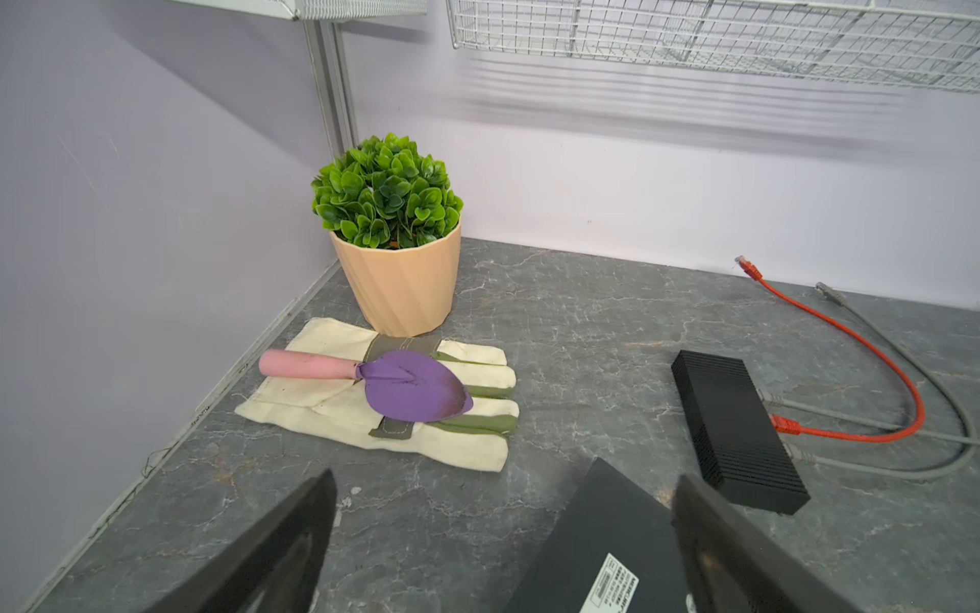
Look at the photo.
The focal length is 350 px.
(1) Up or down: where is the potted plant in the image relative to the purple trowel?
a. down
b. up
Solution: b
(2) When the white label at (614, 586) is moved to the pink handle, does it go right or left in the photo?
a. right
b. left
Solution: b
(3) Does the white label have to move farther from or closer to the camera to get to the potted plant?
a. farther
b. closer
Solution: a
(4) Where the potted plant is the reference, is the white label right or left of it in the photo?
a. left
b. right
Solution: b
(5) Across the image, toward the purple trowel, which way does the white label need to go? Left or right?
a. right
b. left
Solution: b
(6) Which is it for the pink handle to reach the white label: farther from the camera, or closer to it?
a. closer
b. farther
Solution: a
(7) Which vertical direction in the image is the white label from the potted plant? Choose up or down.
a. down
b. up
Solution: a
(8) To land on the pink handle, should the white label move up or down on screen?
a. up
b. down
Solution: a
